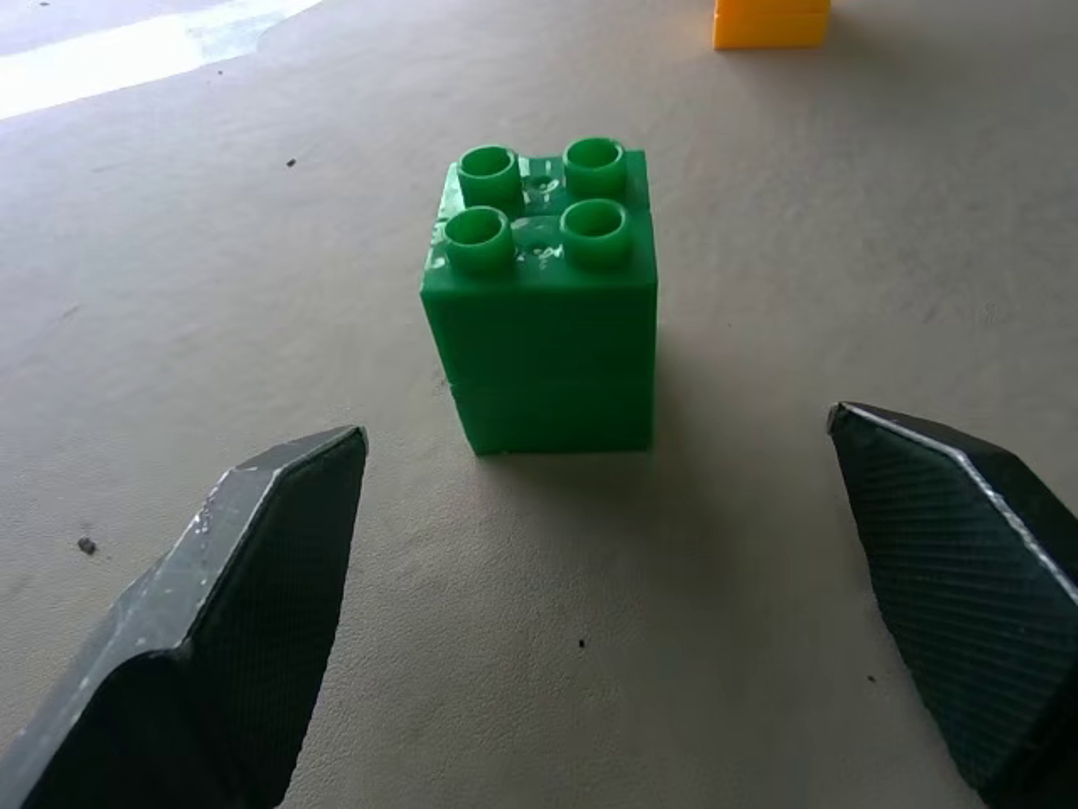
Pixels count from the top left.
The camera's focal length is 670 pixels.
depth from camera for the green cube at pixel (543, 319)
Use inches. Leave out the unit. 3.6
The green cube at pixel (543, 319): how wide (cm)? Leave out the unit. 3.1
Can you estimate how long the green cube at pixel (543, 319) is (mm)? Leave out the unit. 48
